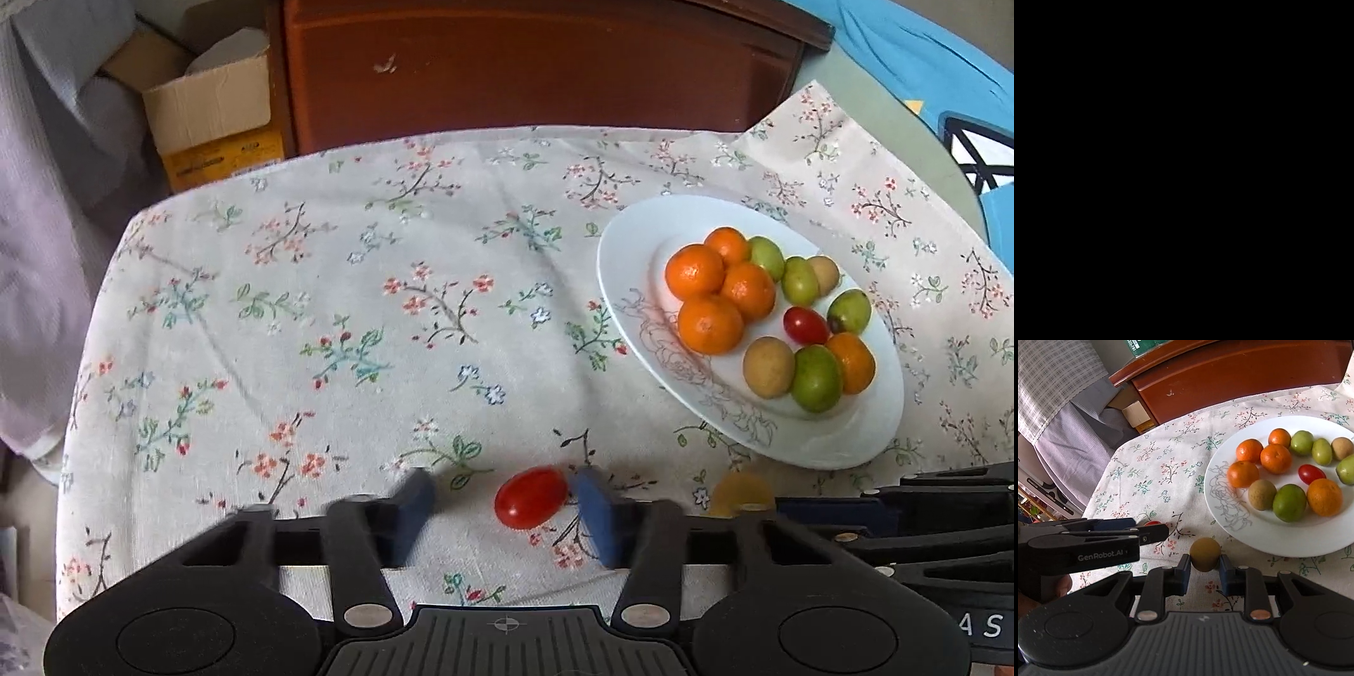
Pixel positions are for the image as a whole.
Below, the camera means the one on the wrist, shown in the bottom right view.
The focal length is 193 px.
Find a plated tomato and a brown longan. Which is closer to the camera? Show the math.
Plated tomato: at (1311, 473), depth: about 16.4 cm
Brown longan: at (1205, 554), depth: about 13.9 cm
Depths: 13.9 < 16.4
Closer to the camera: brown longan
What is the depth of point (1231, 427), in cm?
29.4
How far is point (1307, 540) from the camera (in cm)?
14.2
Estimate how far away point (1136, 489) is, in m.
0.303
